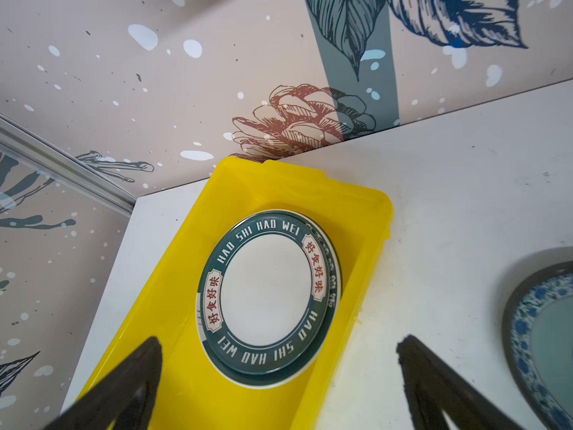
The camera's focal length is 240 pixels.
Prompt: Tell me how far the end effector's fingertips are from the yellow rectangular plastic bin at pixel (364, 209). In mm, please. Leave out the unit.
Response: 177

